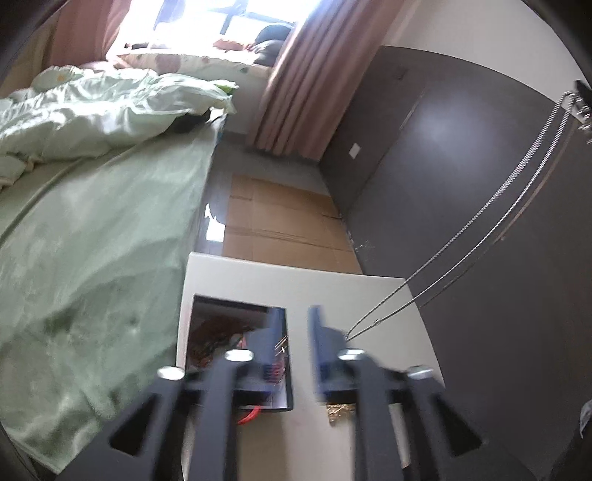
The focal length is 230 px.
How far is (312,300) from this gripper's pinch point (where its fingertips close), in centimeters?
22.6

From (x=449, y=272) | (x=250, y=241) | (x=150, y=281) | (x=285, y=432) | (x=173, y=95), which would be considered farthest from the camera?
(x=250, y=241)

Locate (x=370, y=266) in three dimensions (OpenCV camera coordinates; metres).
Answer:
(0.369, 0.064, 1.103)

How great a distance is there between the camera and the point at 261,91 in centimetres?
127.7

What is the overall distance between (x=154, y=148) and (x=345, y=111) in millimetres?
1433

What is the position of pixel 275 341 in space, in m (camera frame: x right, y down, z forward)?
(-0.008, 0.035, 0.085)

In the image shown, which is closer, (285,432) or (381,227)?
(285,432)

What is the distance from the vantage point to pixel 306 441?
20.3 cm

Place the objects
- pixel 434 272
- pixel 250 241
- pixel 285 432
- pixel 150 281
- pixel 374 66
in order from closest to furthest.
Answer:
pixel 285 432, pixel 150 281, pixel 434 272, pixel 250 241, pixel 374 66

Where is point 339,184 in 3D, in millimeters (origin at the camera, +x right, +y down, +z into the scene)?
(285, -461, 1449)

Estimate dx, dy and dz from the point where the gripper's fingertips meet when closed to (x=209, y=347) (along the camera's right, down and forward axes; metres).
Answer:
(-0.093, 0.065, 0.086)

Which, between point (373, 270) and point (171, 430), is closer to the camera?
point (171, 430)

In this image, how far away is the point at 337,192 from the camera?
1.469 metres

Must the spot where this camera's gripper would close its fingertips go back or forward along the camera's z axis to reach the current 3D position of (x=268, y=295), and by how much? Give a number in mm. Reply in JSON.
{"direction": "forward", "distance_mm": 197}

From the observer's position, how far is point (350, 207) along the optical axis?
1316mm

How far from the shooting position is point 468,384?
19.54 inches

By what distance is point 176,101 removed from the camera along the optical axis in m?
0.491

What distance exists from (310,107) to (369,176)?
660mm

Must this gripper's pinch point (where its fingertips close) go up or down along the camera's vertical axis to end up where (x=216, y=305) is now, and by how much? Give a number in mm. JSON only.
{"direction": "down", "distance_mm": 22}

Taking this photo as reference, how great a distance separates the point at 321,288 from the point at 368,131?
3.949ft

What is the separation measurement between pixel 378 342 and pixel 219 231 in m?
0.816

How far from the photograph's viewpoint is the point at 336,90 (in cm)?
124.6

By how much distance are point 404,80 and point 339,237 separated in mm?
1023

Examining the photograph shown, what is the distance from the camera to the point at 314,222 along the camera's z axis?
1.259m

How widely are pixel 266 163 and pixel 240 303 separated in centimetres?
147.3

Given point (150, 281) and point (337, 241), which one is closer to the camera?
point (150, 281)

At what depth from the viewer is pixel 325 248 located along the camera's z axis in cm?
115.3
